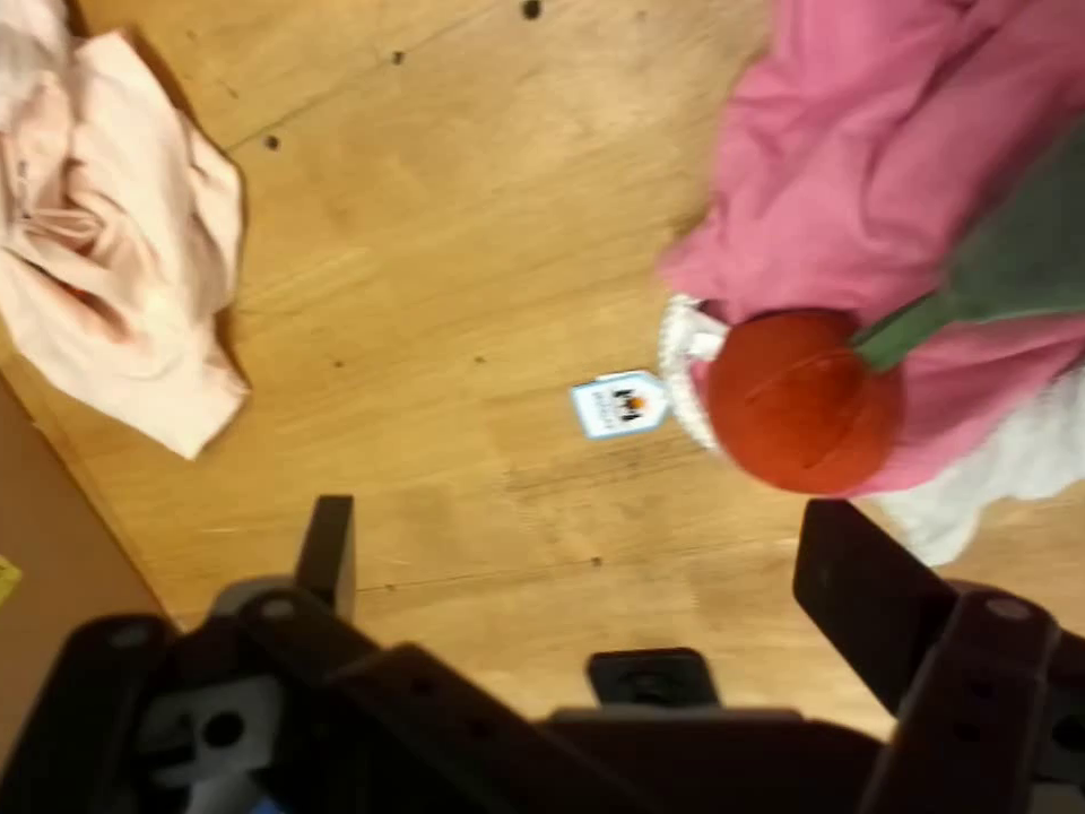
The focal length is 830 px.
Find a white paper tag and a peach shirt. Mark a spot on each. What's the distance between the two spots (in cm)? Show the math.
White paper tag: at (618, 404), depth ≈ 44.9 cm
Peach shirt: at (114, 239), depth ≈ 47.0 cm
Gap in the image plane ≈ 29.6 cm
Depth gap = 47.0 - 44.9 = 2.1 cm
Straight-line distance = sqrt(gap in the image plane^2 + depth gap^2) = sqrt(29.6^2 + 2.1^2) = 29.7 cm
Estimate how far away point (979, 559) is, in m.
0.411
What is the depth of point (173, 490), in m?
0.629
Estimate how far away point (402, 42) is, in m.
0.405
